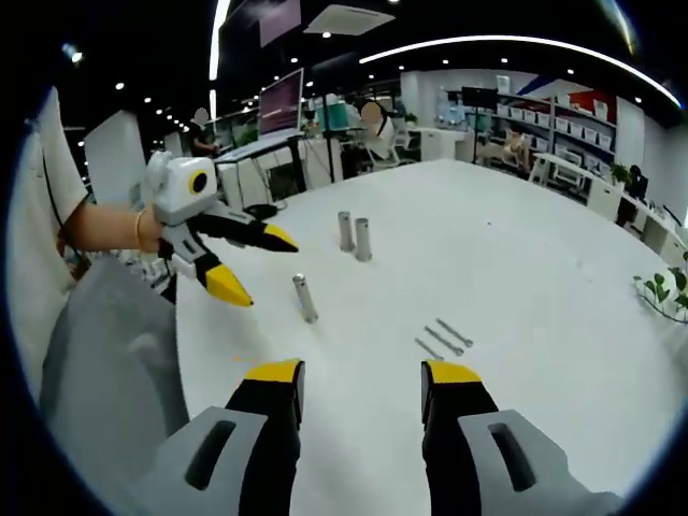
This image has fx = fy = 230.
Less than 6 inches from the camera: is that where the spot at (466,254) is? -> No
Tell which is farther away: the spot at (261,341) or the spot at (342,300). -> The spot at (342,300)
Is distance camera to the spot at (475,194) smaller than 10 inches? -> No
What's the distance to the spot at (468,234) from the camera position in inches? -> 15.4 inches
